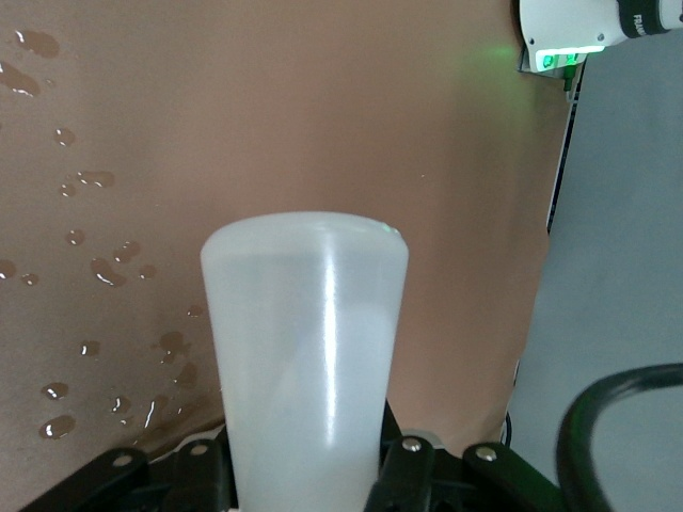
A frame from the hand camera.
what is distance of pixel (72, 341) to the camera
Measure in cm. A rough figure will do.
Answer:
29 cm
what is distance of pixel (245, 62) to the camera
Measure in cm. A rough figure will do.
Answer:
31 cm
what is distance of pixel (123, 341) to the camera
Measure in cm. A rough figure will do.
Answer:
31 cm
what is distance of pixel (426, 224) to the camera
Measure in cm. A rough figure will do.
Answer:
52 cm
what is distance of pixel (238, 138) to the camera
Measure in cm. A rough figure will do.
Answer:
33 cm
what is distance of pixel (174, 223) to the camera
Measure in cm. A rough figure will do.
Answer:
31 cm
